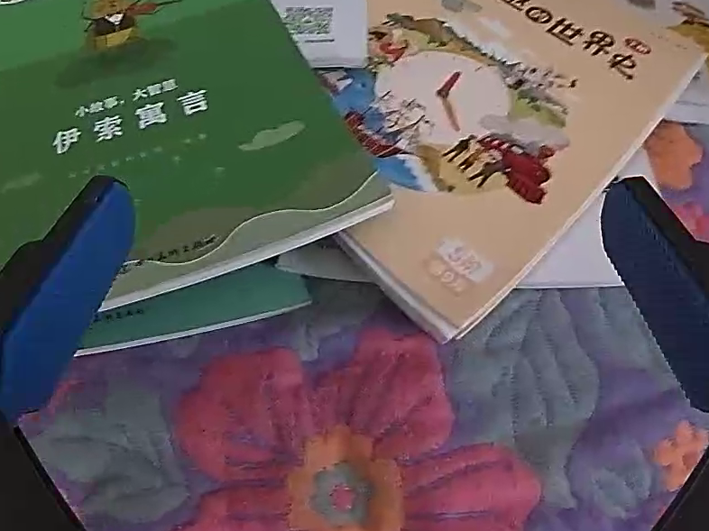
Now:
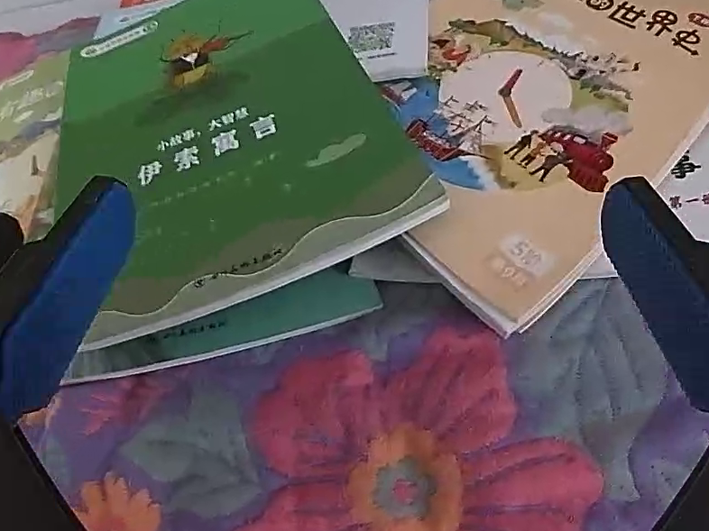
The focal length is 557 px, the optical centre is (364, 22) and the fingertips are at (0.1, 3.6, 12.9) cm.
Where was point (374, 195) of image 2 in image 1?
[313, 187]
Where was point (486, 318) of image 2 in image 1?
[424, 322]
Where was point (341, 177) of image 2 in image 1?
[277, 165]
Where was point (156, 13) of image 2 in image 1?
out of view
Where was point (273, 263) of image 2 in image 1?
[205, 253]
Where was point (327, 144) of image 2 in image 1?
[262, 129]
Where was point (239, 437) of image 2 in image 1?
[162, 436]
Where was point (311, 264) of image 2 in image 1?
[246, 256]
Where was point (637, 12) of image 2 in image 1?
[575, 30]
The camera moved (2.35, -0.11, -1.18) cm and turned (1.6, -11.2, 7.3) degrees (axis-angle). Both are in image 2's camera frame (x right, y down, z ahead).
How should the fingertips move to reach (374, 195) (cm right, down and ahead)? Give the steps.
Same point in image 1: (313, 187)
Lens distortion: small
Without the rotation = (313, 187) rotated by (-1.6, 11.2, -7.3) degrees = (445, 203)
Disparity in x = 445 - 374 = 71 px
Pixels from centre = 445 - 364 = 81 px
Depth = (focal length × move right - pixels from centre × move ahead) / disparity = (557 × 2.35 - 81 × (-1.18)) / 71 = (1308.95 - (-95.58)) / 71 = 1404.53 / 71 = 19.8 cm
Right of the camera ≈ 0.4 cm
Down from the camera ≈ 6.4 cm
From the fingertips = (right, down, depth) - fingertips = (0.4, 6.4, 19.8) - (0.1, 3.6, 12.9) = (0.3, 2.8, 6.9) cm
If I closed now, would that point be between the fingertips? no
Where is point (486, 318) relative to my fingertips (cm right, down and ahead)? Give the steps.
Same point in image 1: (424, 322)
Lens distortion: large, but it has little effect on this depth
Without the rotation = (424, 322) rotated by (-1.6, 11.2, -7.3) degrees = (582, 340)
Disparity in x = 582 - 486 = 96 px
Pixels from centre = 582 - 364 = 218 px
Depth = (focal length × move right - pixels from centre × move ahead) / disparity = (557 × 2.35 - 218 × (-1.18)) / 96 = (1308.95 - (-257.24)) / 96 = 1566.19 / 96 = 16.3 cm
Right of the camera ≈ 4.1 cm
Down from the camera ≈ 9.8 cm
From the fingertips = (right, down, depth) - fingertips = (4.1, 9.8, 16.3) - (0.1, 3.6, 12.9) = (4.0, 6.2, 3.4) cm
If I closed now, would that point be between the fingertips? no
